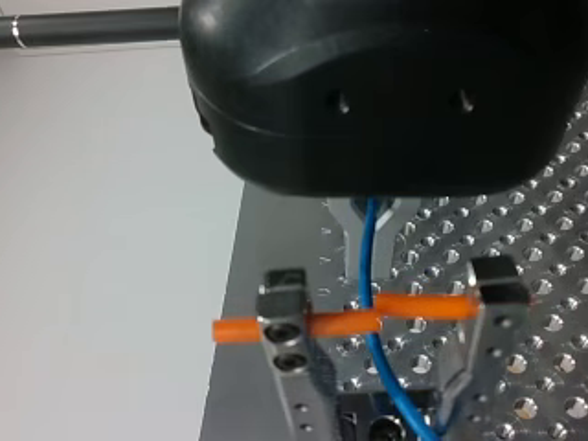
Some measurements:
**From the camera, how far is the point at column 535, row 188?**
It's 30.2 cm away.

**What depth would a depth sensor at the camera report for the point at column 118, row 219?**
About 33.6 cm.

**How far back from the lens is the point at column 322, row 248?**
About 29.0 cm from the camera.

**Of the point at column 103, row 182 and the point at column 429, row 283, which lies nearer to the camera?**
That's the point at column 429, row 283.

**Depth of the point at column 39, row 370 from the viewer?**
Close to 26.9 cm.

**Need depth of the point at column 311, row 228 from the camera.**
Estimated at 30.0 cm.

